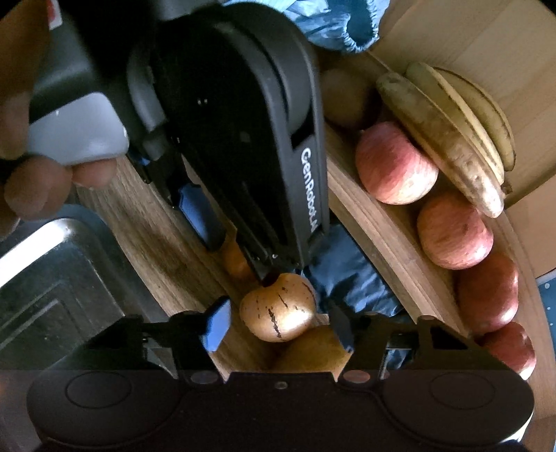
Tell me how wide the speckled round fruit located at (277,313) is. about 4.6 centimeters
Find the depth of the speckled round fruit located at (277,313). about 14.3 centimeters
